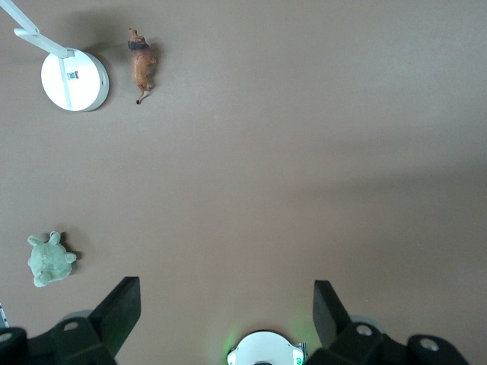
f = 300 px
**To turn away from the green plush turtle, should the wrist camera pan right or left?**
right

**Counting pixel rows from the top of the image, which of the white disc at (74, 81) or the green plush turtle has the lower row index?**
the white disc

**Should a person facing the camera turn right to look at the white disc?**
yes

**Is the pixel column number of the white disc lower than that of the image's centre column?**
yes

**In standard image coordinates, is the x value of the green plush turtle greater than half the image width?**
no

